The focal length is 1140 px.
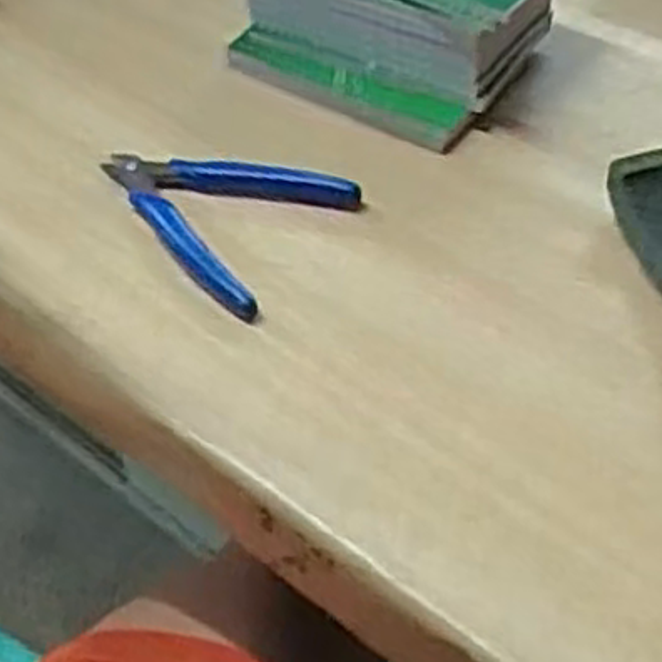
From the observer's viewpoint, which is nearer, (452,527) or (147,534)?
(452,527)

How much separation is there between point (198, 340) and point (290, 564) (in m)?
0.10

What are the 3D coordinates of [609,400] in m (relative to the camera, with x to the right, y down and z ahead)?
(0.106, 0.026, 0.448)

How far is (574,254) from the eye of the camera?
19.75 inches

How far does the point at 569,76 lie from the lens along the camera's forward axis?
1.924 feet

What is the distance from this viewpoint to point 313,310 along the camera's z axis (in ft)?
1.58

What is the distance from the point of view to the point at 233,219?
1.710 ft

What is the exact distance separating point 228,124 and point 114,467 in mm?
964

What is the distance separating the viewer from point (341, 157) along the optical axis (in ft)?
1.79

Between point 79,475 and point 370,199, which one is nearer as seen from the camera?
point 370,199

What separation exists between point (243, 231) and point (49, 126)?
5.27 inches

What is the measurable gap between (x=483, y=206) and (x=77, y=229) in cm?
18.7

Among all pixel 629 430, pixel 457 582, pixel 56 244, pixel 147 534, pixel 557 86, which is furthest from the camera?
pixel 147 534

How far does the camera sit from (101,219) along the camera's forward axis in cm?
52.3

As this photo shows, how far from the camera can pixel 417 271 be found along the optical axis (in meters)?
0.50

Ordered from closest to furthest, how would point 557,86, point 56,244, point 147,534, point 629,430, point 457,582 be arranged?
point 457,582
point 629,430
point 56,244
point 557,86
point 147,534

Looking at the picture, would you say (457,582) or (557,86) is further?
(557,86)

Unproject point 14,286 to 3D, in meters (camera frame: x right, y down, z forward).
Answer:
(-0.141, -0.020, 0.496)

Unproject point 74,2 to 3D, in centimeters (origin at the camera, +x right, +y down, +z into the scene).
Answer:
(-14.8, -19.0, 63.9)

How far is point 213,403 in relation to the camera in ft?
1.47

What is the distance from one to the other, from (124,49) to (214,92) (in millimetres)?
65

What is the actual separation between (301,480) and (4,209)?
0.21 m

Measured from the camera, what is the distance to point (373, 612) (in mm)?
422
